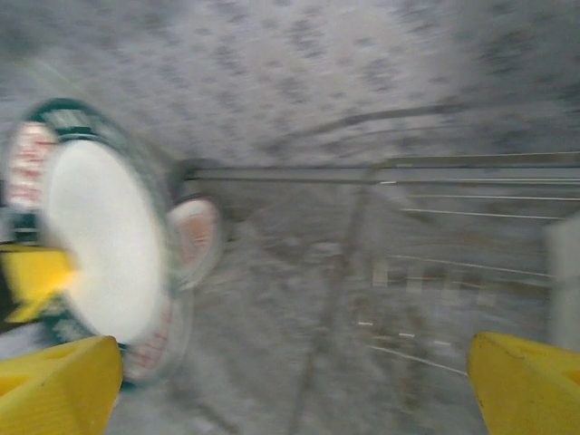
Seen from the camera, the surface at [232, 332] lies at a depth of 0.538 m.
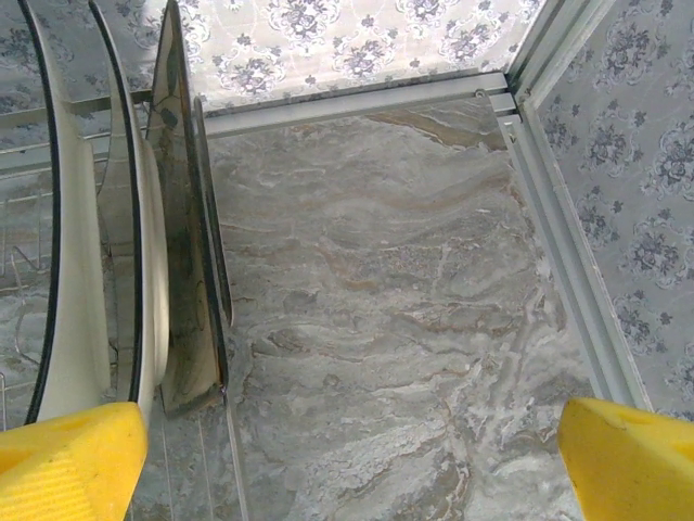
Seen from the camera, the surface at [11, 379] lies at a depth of 0.367 m.
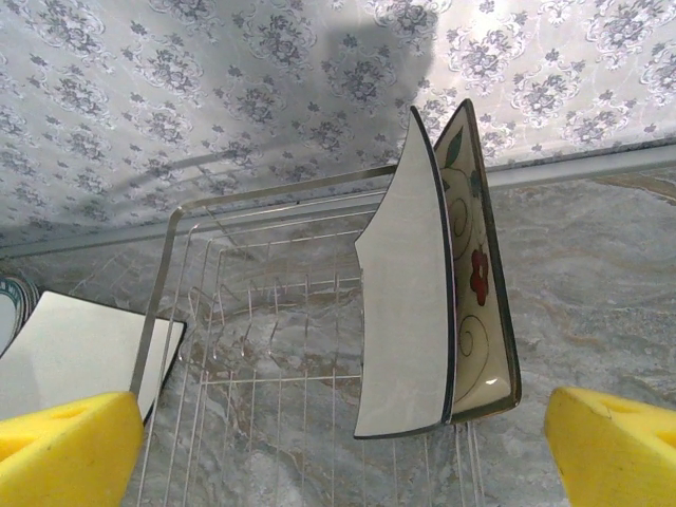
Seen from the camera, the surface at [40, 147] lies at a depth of 0.501 m.
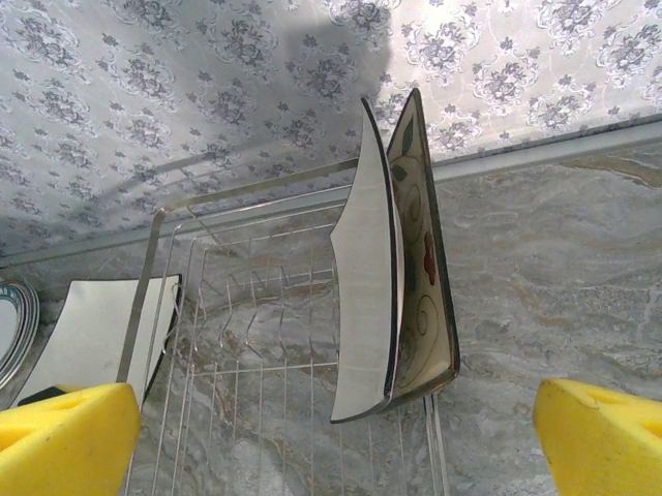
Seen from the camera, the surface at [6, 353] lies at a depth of 0.592 m.
